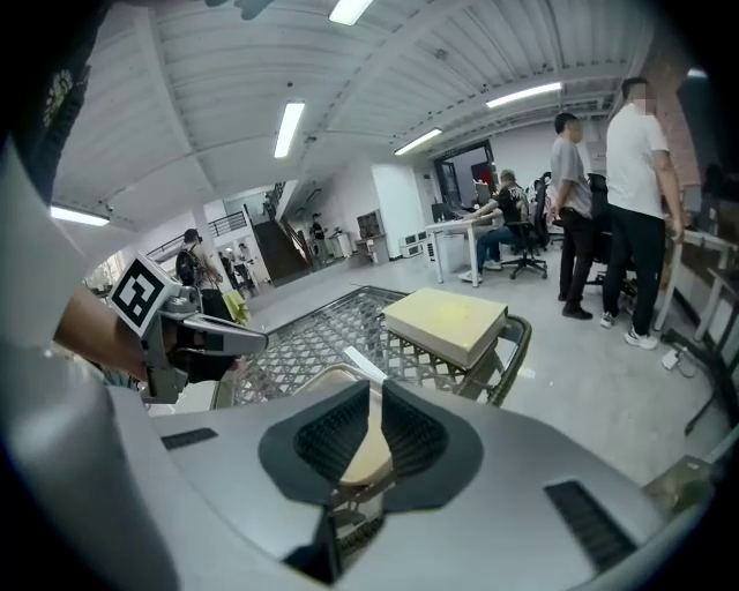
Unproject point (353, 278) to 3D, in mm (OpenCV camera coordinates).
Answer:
(-414, -373, 3540)

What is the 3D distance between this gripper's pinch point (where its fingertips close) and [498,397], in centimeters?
20.2

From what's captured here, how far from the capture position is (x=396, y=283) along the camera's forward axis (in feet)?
8.618

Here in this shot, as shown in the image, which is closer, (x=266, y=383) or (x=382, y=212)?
(x=266, y=383)

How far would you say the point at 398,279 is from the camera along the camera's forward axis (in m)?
2.755

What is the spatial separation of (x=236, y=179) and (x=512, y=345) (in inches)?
183.18

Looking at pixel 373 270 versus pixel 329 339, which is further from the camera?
pixel 373 270

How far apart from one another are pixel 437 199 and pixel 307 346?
5.458 m

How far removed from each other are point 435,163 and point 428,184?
79.3cm

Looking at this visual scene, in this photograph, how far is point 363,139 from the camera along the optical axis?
2811 mm

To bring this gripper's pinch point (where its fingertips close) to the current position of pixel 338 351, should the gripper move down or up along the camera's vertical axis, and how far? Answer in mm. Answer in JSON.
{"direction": "down", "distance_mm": 78}

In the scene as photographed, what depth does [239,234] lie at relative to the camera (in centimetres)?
621.7

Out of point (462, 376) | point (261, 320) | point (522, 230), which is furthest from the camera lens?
point (261, 320)

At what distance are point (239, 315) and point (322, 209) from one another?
4.441 meters

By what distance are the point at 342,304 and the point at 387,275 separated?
2551 millimetres

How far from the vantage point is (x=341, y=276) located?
13.532ft

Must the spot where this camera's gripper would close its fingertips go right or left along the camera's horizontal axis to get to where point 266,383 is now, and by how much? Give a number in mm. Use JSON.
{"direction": "left", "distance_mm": 243}

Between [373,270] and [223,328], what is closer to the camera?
[223,328]

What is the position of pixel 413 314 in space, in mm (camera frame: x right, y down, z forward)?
(82, 36, 354)

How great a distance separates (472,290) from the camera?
5.700ft

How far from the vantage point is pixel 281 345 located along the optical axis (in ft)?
1.570

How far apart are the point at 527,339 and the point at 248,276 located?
700.3 cm

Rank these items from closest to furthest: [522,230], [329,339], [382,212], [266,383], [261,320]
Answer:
[266,383]
[329,339]
[522,230]
[261,320]
[382,212]

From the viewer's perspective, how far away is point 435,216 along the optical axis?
6.636 ft

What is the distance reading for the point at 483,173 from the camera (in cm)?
362.0

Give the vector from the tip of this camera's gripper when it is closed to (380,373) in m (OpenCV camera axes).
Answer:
(0.019, 0.089, 0.200)

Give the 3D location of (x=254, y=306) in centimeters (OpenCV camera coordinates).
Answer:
(-262.0, 20.9, 338.4)
